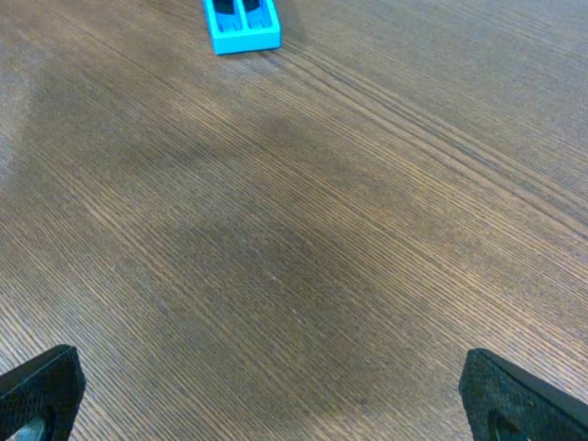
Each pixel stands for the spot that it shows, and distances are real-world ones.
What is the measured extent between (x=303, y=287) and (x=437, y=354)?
7.2 cm

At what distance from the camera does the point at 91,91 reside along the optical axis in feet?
0.925

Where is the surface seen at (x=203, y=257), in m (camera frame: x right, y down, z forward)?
(-0.049, 0.020, 0.214)

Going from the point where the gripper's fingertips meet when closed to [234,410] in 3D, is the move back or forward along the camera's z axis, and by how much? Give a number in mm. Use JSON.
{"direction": "forward", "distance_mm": 80}

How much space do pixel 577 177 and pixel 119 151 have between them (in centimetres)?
29.6

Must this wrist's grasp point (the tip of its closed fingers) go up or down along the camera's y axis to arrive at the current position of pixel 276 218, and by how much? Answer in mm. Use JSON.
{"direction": "up", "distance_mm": 36}

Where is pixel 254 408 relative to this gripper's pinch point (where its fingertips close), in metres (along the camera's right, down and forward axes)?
(-0.013, 0.049, 0.081)

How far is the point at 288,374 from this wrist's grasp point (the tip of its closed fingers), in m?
0.097

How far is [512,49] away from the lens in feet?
1.107

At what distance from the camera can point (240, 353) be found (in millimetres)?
188

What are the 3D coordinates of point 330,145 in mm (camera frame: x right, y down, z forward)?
(24, -50, 265)

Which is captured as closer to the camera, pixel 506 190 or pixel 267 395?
pixel 267 395

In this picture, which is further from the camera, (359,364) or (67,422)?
(359,364)

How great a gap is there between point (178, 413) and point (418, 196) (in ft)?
0.581

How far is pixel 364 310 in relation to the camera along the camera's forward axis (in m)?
0.204

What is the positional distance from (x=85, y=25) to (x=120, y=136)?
14.3 cm

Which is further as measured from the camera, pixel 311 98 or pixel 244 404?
pixel 311 98

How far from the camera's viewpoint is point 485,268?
0.222 metres

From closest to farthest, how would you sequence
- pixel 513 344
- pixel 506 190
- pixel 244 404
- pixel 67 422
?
1. pixel 67 422
2. pixel 244 404
3. pixel 513 344
4. pixel 506 190

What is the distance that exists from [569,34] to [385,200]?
0.260 metres

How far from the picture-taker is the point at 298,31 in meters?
0.335

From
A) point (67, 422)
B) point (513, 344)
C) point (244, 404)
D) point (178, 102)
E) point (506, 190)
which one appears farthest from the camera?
point (178, 102)

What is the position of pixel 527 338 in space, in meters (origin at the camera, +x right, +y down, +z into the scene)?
(0.115, 0.059, 0.202)

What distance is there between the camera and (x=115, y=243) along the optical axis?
21.6 centimetres

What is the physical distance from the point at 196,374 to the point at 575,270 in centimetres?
20.9

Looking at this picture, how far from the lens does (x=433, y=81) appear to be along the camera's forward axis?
1.012 ft

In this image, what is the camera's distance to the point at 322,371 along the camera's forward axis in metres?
0.186
